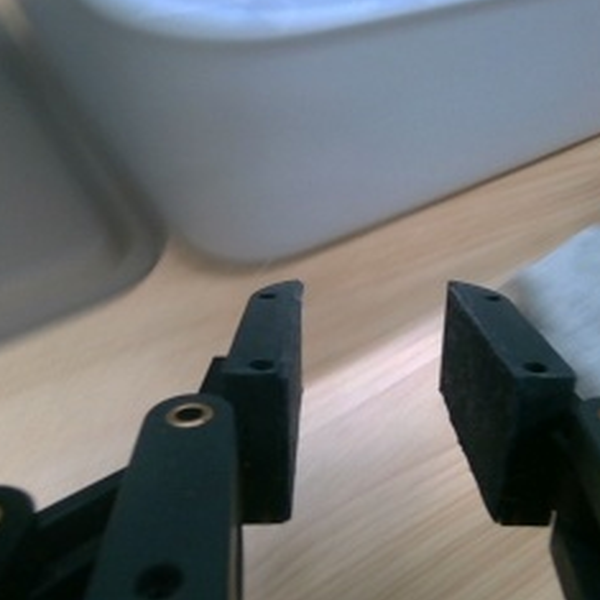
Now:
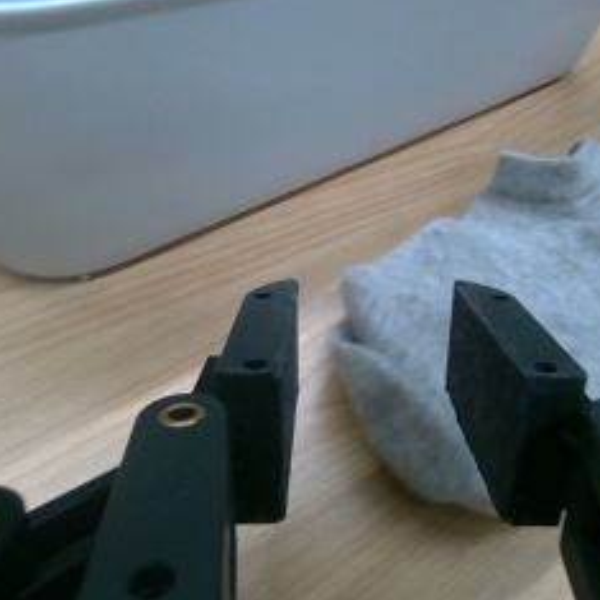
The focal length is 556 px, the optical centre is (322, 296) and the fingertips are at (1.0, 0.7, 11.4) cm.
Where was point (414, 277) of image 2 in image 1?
[573, 280]
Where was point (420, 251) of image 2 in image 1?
[574, 257]
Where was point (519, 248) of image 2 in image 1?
out of view
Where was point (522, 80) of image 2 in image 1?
out of view
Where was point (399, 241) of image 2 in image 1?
[553, 246]
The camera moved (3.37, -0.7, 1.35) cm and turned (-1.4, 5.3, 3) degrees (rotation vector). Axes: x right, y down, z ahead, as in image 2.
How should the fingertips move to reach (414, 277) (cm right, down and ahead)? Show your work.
Same point in image 1: (573, 280)
Lens distortion: small
Corrected for the turn = (573, 280) rotated by (1.4, -5.3, -3) degrees = (512, 256)
Parallax in x = 512 - 414 = 98 px
Pixels from centre = 512 - 322 = 190 px
Depth = (focal length * move right - pixels from centre * move ahead) / parallax = (556 * 3.37 - 190 * 1.35) / 98 = (1873.72 - 256.5) / 98 = 1617.22 / 98 = 16.5 cm
Right of the camera = (x - centre x) * depth / focal length = (414 - 322) * 16.5 / 556 = 2.7 cm
Down from the camera = (y - centre y) * depth / focal length = (277 - 296) * 16.5 / 556 = -0.6 cm
From the fingertips = (right, down, depth) - fingertips = (2.7, -0.6, 16.5) - (1.0, 0.7, 11.4) = (1.7, -1.3, 5.1) cm
Would closing now pinch that exact spot? no
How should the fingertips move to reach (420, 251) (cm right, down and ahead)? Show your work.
Same point in image 1: (574, 257)
Lens distortion: small
Corrected for the turn = (574, 257) rotated by (1.4, -5.3, -3) degrees = (512, 234)
Parallax in x = 512 - 420 = 92 px
Pixels from centre = 512 - 322 = 190 px
Depth = (focal length * move right - pixels from centre * move ahead) / parallax = (556 * 3.37 - 190 * 1.35) / 92 = (1873.72 - 256.5) / 92 = 1617.22 / 92 = 17.6 cm
Right of the camera = (x - centre x) * depth / focal length = (420 - 322) * 17.6 / 556 = 3.1 cm
Down from the camera = (y - centre y) * depth / focal length = (251 - 296) * 17.6 / 556 = -1.4 cm
From the fingertips = (right, down, depth) - fingertips = (3.1, -1.4, 17.6) - (1.0, 0.7, 11.4) = (2.1, -2.1, 6.2) cm
Would closing now pinch that exact spot? no
